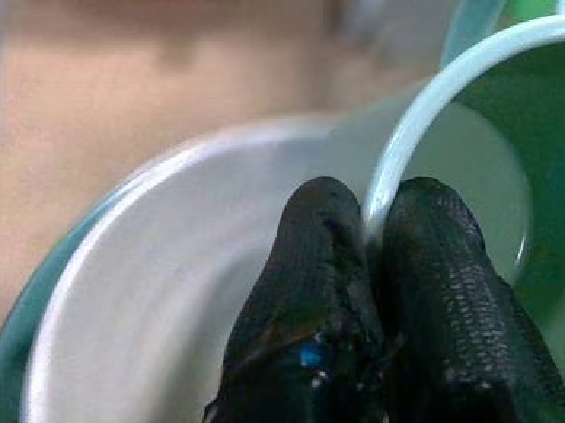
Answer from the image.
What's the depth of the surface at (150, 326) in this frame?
roughly 16.4 centimetres
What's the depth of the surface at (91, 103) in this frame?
roughly 27.1 centimetres
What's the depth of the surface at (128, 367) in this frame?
roughly 15.5 centimetres
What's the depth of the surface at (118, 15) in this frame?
roughly 31.8 centimetres
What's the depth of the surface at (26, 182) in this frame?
roughly 23.8 centimetres
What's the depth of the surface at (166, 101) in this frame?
roughly 27.7 centimetres
